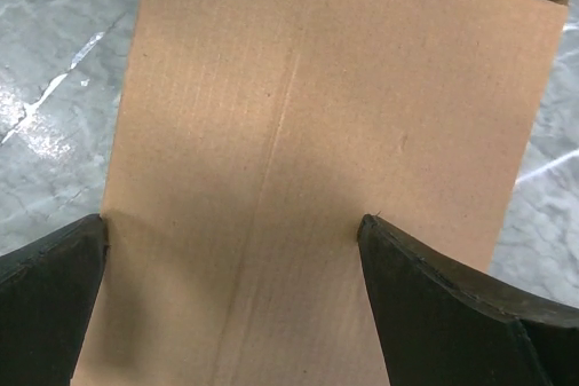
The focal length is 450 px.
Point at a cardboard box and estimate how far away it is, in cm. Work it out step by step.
Position in the image: (341, 63)
Opposite edges: (112, 157), (500, 225)
Apparent size = sqrt((500 - 112)^2 + (225 - 157)^2) = 394 px
Physical size ≈ 13.3 cm
Distance from the camera = focal length * physical size / apparent size = 450 * 13.3 / 394 = 15.2 cm
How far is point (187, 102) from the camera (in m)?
0.138
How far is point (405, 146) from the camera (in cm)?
14.6
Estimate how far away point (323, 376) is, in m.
0.154
